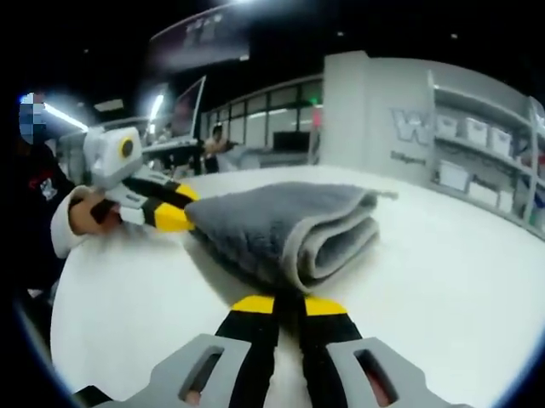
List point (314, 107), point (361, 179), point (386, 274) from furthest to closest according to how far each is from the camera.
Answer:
1. point (314, 107)
2. point (361, 179)
3. point (386, 274)

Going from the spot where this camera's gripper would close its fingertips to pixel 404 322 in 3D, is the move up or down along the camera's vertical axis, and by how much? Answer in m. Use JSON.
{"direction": "down", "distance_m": 0.032}

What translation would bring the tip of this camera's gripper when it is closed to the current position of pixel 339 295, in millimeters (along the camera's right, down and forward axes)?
(36, 15, 7)

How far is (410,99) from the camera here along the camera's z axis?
1.668m

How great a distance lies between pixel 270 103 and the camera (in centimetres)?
390.5

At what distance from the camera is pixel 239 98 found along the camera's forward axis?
442.9cm

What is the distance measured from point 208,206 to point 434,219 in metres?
0.453

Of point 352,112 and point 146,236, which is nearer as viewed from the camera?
point 146,236

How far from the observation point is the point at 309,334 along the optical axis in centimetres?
6.5

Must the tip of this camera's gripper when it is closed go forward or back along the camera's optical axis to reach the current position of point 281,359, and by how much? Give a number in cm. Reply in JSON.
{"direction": "back", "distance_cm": 4.6}

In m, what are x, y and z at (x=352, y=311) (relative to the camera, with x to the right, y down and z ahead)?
(0.053, 0.077, 0.117)

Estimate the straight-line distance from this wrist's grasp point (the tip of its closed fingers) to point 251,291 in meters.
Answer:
0.040

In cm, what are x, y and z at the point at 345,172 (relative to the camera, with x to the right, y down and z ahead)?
(31.6, -19.8, 86.9)

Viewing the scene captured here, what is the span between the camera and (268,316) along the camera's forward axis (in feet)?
0.257

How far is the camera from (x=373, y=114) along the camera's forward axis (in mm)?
2137

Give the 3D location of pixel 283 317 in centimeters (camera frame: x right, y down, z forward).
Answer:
(0.1, 7.4, 11.1)

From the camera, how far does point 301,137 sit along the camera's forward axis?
9.932ft

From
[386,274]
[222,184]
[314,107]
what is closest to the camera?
[386,274]

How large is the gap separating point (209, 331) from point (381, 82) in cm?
306.5

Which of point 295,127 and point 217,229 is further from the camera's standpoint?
point 295,127

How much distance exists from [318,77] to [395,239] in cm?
377.5

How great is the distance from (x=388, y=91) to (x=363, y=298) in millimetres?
2905

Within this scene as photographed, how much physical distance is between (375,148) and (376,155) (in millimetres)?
115

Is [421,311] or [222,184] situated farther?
[222,184]

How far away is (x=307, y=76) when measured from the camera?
9.619 ft

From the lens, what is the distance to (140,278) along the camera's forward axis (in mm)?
125

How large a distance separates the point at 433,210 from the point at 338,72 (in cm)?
278.3
